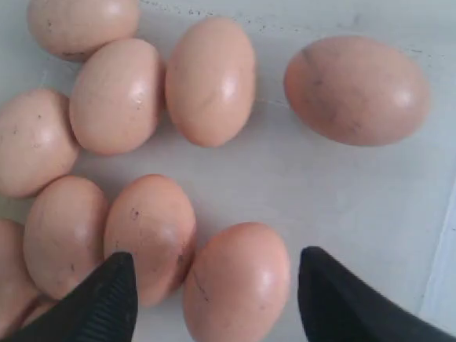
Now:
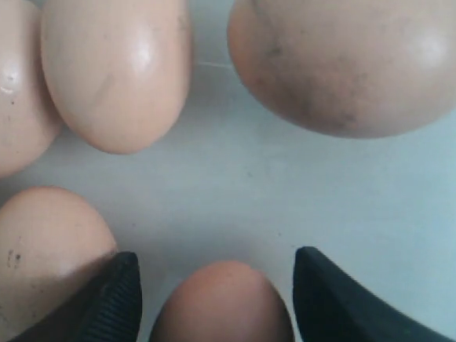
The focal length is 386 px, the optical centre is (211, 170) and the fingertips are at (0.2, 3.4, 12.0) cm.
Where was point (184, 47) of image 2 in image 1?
[253, 83]
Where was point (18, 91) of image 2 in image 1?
[143, 102]
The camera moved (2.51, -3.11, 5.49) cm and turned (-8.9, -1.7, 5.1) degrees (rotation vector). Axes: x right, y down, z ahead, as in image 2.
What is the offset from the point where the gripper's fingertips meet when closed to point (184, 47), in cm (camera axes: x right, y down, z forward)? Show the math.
Match in image 1: (253, 83)
Lens distortion: small
With the camera's turn undone = (253, 83) rotated by (8.9, 1.7, -5.1) degrees = (256, 13)
Shift in x = 256 - 184 = 72 px
Pixels from centre = 256 - 211 = 45 px
Depth = (focal length * move right - pixels from centre * move ahead) / shift = (386 * 2.51 - 45 * 5.49) / 72 = (968.86 - 247.05) / 72 = 721.81 / 72 = 10.0 cm
Right of the camera = (x - centre x) * depth / focal length = (184 - 211) * 10.0 / 386 = -0.7 cm
Down from the camera = (y - centre y) * depth / focal length = (47 - 170) * 10.0 / 386 = -3.2 cm
From the fingertips = (right, down, depth) - fingertips = (-0.7, -3.2, 10.0) - (0.2, 3.4, 12.0) = (-0.9, -6.6, -2.0) cm
Would the fingertips close on that exact spot? no
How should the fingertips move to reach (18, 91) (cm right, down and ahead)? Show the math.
Match in image 1: (143, 102)
Lens distortion: small
With the camera's turn undone = (143, 102) rotated by (8.9, 1.7, -5.1) degrees = (144, 45)
Shift in x = 144 - 18 = 126 px
Pixels from centre = 144 - 211 = -67 px
Depth = (focal length * move right - pixels from centre * move ahead) / shift = (386 * 2.51 - (-67) * 5.49) / 126 = (968.86 - (-367.83)) / 126 = 1336.69 / 126 = 10.6 cm
Right of the camera = (x - centre x) * depth / focal length = (18 - 211) * 10.6 / 386 = -5.3 cm
Down from the camera = (y - centre y) * depth / focal length = (91 - 170) * 10.6 / 386 = -2.2 cm
From the fingertips = (right, down, depth) - fingertips = (-5.3, -2.2, 10.6) - (0.2, 3.4, 12.0) = (-5.5, -5.6, -1.4) cm
Would the fingertips close on that exact spot? no
